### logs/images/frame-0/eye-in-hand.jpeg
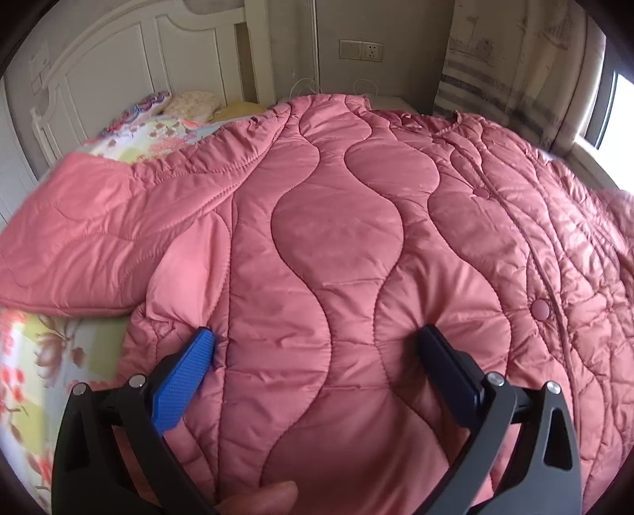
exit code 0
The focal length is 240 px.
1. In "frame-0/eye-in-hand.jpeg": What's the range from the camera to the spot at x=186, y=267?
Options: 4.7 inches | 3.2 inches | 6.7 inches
4.7 inches
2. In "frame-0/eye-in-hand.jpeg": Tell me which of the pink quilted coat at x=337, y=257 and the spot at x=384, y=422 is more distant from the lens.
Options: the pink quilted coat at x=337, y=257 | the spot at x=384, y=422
the pink quilted coat at x=337, y=257
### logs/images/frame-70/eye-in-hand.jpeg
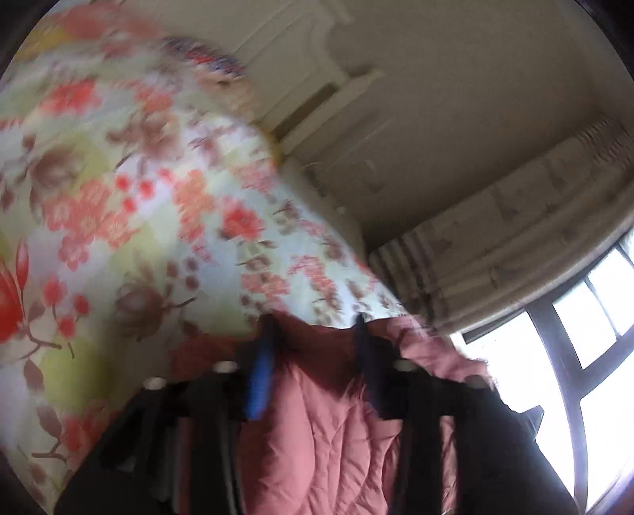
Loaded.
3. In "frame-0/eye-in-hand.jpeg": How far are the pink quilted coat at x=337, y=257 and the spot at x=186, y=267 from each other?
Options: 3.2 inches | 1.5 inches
3.2 inches
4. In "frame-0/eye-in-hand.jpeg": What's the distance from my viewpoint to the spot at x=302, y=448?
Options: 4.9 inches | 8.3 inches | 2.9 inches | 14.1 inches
2.9 inches
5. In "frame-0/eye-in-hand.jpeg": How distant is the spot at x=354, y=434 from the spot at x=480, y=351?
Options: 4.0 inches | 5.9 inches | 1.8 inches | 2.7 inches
2.7 inches
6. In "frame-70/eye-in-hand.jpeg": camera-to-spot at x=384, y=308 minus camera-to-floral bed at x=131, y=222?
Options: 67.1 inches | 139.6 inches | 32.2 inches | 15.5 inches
15.5 inches
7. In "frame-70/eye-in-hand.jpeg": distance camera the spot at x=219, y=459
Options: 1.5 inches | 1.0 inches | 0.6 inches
1.5 inches
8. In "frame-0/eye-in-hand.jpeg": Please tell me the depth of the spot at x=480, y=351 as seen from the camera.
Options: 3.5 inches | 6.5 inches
3.5 inches
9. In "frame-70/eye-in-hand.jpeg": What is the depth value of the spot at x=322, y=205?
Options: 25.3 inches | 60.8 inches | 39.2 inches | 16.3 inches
39.2 inches
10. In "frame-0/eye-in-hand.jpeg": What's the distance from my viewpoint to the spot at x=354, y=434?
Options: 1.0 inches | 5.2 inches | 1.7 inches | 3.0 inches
3.0 inches
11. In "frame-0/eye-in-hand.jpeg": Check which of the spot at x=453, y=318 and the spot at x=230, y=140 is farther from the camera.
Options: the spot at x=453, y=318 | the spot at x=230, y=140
the spot at x=230, y=140
